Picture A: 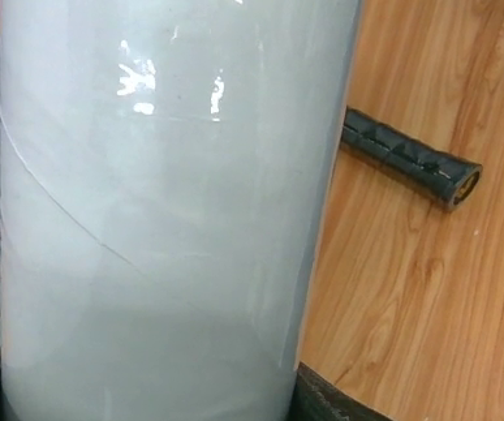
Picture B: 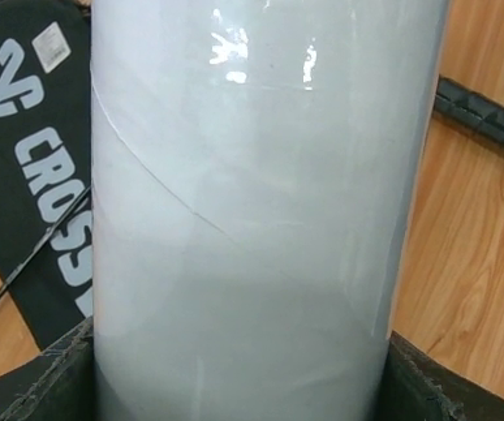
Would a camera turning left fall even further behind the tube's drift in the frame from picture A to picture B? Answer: Yes
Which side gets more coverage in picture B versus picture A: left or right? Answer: Left
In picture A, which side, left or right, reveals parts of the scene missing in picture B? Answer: Right
